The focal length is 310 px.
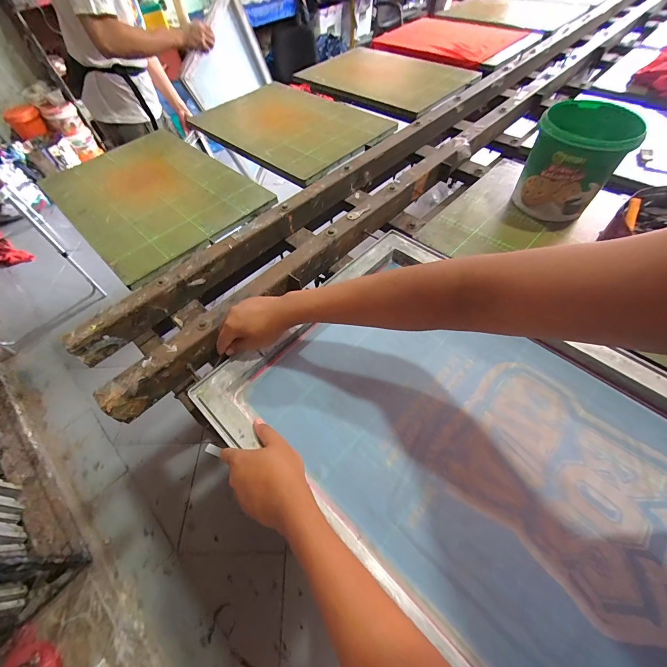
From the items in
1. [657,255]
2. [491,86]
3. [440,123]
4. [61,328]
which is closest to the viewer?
[657,255]

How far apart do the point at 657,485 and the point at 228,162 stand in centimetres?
185.3

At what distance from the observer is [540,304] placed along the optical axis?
26.8cm

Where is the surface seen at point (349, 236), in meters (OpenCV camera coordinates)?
(0.034, -0.199, 0.633)

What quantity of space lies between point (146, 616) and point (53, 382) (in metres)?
1.181

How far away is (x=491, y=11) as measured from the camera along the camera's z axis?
1.612 m

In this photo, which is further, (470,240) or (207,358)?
(470,240)

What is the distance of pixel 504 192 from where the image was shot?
72.2 cm

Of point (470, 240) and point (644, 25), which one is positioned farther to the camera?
point (644, 25)

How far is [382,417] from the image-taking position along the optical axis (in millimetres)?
441

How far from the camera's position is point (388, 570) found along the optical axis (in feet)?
1.134

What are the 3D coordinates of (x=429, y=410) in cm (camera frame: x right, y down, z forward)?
(13.7, 11.1, 44.4)

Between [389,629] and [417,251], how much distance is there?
530 millimetres

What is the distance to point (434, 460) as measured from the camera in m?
0.405

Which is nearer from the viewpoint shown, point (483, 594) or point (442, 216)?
point (483, 594)

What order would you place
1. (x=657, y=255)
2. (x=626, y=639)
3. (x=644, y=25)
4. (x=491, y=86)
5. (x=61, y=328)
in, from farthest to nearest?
(x=61, y=328) > (x=644, y=25) > (x=491, y=86) > (x=626, y=639) > (x=657, y=255)

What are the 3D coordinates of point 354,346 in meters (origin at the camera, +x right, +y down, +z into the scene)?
(0.034, 0.021, 0.509)

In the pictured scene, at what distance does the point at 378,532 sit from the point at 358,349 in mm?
251

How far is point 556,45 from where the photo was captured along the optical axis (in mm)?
1118

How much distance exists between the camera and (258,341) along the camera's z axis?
0.460 meters

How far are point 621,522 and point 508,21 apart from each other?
2.159 metres

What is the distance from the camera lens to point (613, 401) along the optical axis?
1.428 feet

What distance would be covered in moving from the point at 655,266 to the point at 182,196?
0.892 m
